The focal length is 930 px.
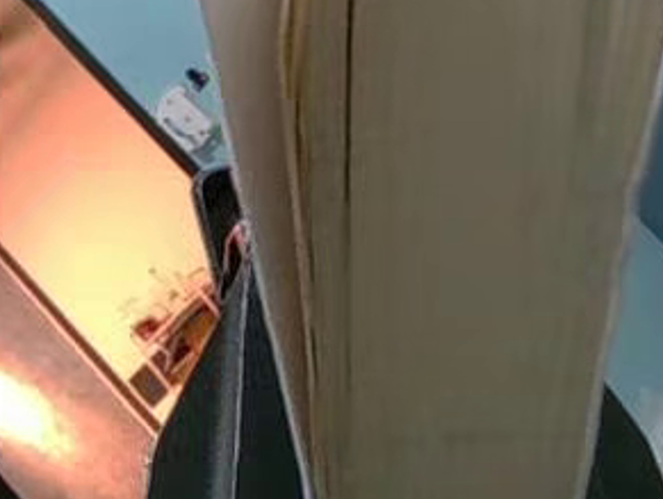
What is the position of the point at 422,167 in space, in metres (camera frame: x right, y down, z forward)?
(0.006, -0.005, 0.061)

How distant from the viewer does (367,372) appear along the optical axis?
0.065m

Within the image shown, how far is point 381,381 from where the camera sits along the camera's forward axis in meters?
0.065

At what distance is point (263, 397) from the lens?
0.255 ft

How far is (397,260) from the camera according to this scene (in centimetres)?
6.3

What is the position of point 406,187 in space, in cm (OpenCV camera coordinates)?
(0.5, -0.4, 6.1)

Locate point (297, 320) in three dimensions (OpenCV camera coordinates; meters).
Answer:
(-0.002, 0.005, 0.065)

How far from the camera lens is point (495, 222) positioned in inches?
2.44

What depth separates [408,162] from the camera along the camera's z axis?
6.0 cm

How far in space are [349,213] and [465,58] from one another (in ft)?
0.042

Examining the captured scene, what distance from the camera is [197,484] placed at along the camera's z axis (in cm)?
7.3

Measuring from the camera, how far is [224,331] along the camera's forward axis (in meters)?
0.083

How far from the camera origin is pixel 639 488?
0.243 feet
